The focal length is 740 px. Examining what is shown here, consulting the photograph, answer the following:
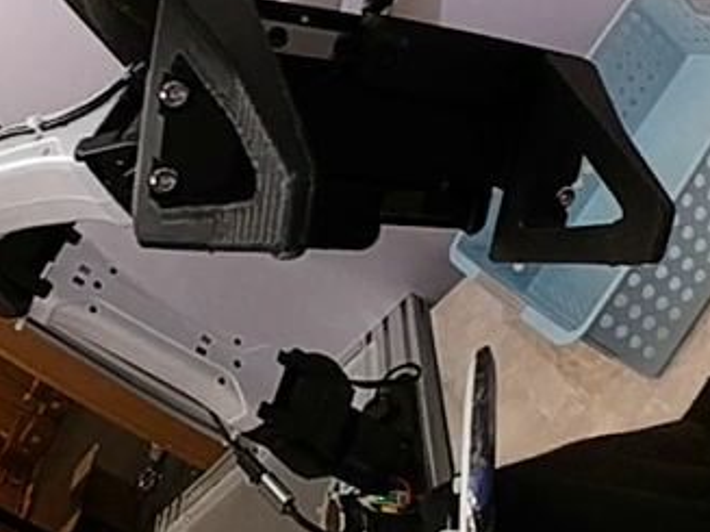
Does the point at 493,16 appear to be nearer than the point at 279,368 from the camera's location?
No

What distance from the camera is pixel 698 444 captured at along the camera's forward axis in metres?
0.386

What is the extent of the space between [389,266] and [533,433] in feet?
1.029

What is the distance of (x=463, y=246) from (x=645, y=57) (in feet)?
0.776

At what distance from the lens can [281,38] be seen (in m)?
0.200

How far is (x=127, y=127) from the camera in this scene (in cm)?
33.4

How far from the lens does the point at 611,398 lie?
48.5cm

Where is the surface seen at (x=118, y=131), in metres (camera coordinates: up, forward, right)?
(0.061, 0.335, -0.113)

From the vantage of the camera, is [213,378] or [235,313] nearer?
[213,378]

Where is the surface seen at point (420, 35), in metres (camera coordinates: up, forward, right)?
(0.062, 0.194, 0.017)

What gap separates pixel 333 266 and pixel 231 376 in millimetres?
269

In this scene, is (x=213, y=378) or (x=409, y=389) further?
(x=409, y=389)

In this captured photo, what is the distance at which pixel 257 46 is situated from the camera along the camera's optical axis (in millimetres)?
153

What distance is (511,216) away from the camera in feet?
0.737

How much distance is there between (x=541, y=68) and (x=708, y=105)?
0.419 metres

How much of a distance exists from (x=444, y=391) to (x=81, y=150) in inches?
16.61

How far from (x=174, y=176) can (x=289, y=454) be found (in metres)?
0.445

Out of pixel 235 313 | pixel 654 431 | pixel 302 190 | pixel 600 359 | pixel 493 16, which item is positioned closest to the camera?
pixel 302 190

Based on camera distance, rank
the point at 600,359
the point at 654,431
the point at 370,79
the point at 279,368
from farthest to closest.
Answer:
the point at 279,368
the point at 600,359
the point at 654,431
the point at 370,79

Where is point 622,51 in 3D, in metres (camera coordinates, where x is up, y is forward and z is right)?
(0.187, 0.597, 0.232)

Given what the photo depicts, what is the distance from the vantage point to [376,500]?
1.912 feet

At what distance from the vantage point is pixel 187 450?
179.0cm

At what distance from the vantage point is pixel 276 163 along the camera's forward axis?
0.421 ft
